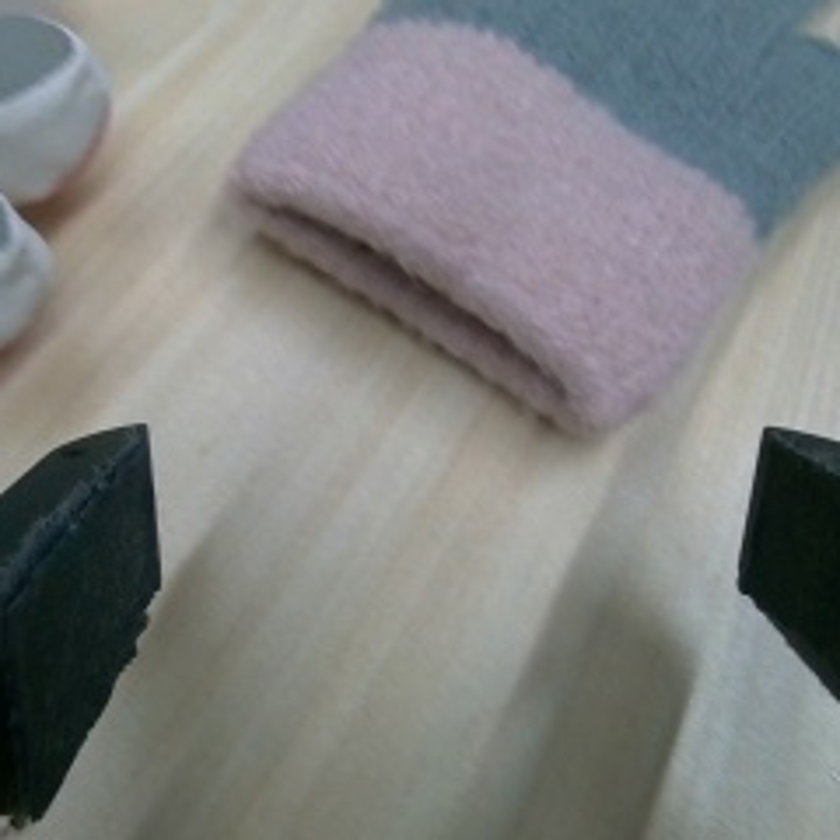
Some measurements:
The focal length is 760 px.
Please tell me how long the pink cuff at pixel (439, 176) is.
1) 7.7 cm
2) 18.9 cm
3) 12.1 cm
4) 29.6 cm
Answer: 1
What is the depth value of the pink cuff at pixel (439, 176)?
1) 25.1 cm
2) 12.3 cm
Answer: 2
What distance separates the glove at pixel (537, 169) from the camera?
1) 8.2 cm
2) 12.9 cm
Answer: 2
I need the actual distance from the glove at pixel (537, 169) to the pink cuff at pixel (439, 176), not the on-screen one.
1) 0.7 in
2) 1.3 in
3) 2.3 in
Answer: 1
